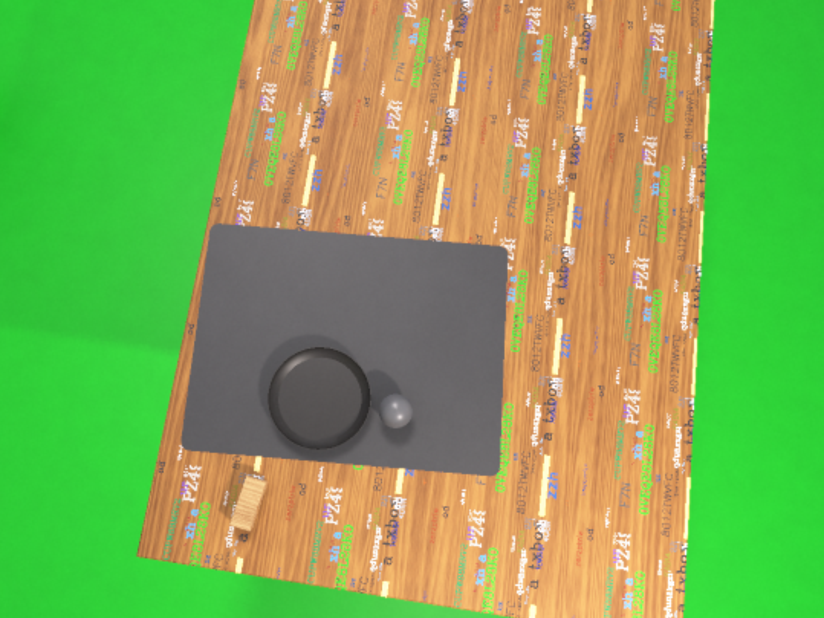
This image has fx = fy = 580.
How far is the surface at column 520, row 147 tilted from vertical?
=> roughly 90°
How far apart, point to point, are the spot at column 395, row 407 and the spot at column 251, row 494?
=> roughly 21 centimetres
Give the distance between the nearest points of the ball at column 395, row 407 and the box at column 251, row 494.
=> roughly 16 centimetres
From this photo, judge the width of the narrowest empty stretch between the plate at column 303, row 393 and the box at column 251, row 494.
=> roughly 6 centimetres
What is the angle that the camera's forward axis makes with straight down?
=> roughly 15°
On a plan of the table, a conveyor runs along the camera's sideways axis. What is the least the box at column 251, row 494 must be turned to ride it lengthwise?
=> roughly 73°
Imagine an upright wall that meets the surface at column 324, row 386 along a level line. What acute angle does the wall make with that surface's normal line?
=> roughly 0°
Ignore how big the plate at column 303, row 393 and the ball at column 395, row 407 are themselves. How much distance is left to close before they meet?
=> roughly 1 centimetre
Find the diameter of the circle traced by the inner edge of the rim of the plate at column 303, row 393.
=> roughly 13 centimetres
